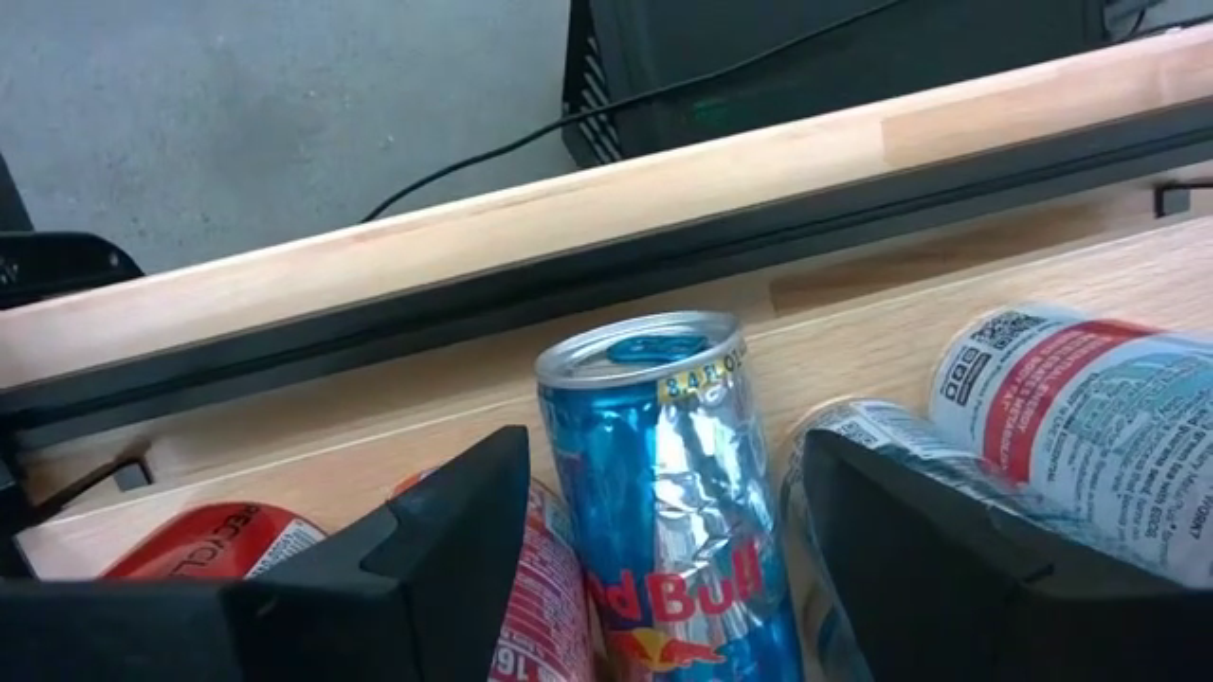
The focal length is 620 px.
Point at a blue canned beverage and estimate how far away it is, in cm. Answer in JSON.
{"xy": [654, 429], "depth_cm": 13.3}
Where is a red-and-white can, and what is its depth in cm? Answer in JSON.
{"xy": [230, 538], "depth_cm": 15.4}
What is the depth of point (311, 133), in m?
0.954
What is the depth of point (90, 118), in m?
0.929
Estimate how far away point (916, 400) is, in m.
0.187
